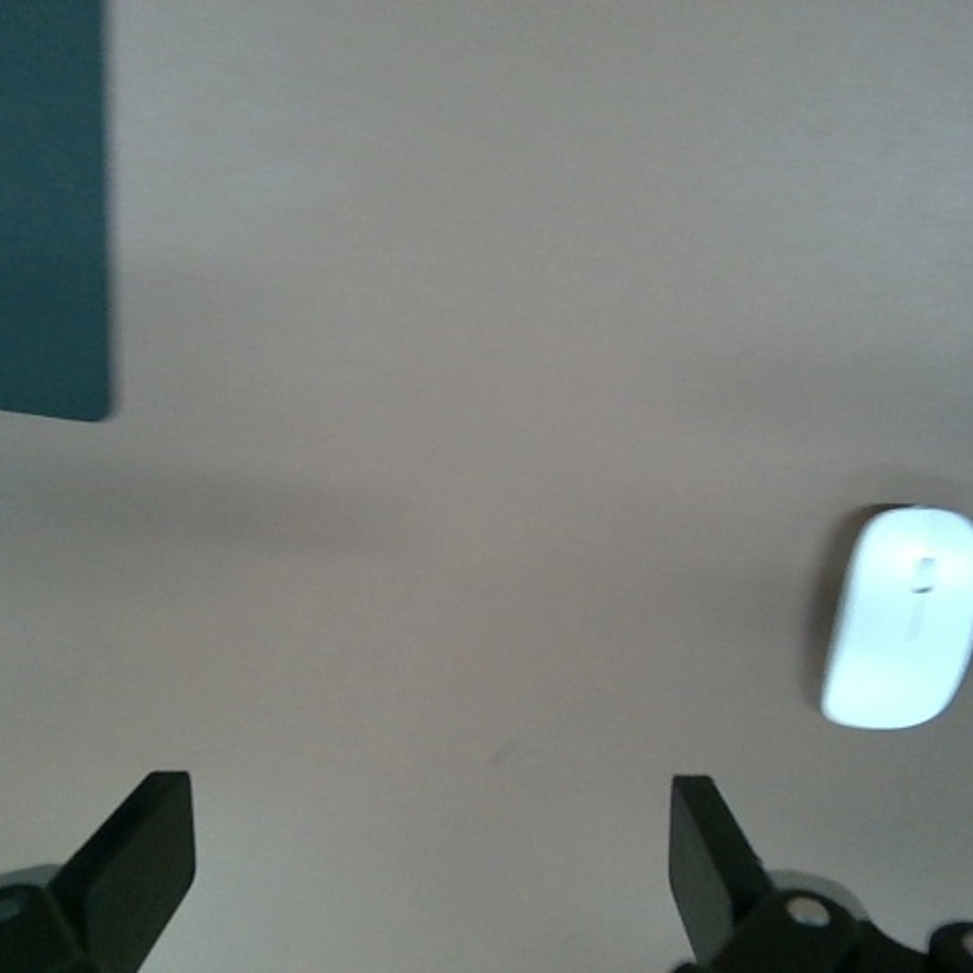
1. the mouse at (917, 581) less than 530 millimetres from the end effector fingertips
yep
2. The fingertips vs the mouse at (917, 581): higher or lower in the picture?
lower
